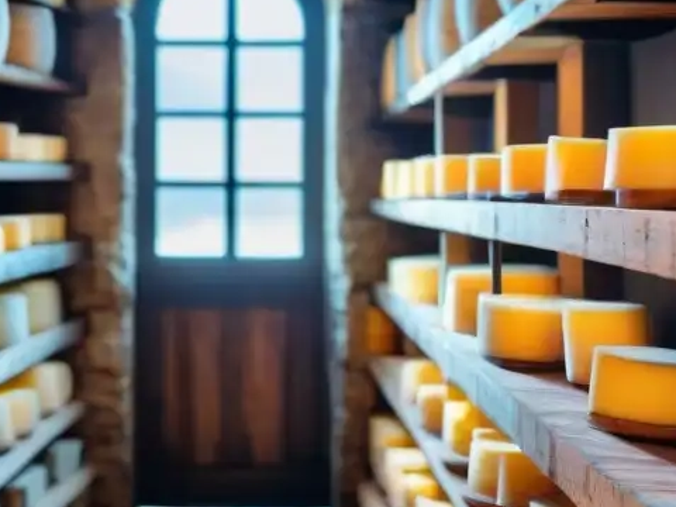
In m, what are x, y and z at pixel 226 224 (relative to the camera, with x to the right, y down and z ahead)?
(-0.48, -0.12, 5.18)

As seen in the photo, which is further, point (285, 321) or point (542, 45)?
point (285, 321)

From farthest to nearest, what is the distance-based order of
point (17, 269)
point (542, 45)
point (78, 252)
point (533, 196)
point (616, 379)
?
point (78, 252)
point (17, 269)
point (542, 45)
point (533, 196)
point (616, 379)

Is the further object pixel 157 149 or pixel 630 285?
pixel 157 149

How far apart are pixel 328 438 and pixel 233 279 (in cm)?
80

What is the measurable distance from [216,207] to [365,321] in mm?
884

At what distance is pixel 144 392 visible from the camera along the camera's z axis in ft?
17.0

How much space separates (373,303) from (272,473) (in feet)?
3.20

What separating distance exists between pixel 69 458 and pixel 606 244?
3.28 metres

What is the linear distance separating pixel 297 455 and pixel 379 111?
153 centimetres

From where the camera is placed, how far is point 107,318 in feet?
15.5

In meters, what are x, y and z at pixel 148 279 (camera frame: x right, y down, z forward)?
(-0.81, 0.11, 5.13)

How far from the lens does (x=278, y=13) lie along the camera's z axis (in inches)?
203

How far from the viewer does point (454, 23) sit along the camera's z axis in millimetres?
3276

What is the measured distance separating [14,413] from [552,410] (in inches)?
91.1

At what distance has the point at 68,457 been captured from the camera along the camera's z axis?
4444 mm

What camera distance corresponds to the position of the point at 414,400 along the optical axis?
3.74 metres

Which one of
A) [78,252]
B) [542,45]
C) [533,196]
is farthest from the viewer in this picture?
[78,252]

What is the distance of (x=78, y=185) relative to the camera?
15.4 feet

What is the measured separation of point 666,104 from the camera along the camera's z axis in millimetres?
2517

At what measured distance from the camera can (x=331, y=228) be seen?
4.91m

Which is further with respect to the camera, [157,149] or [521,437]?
[157,149]

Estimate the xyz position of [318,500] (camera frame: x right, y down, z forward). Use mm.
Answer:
(-85, 1060, 5196)
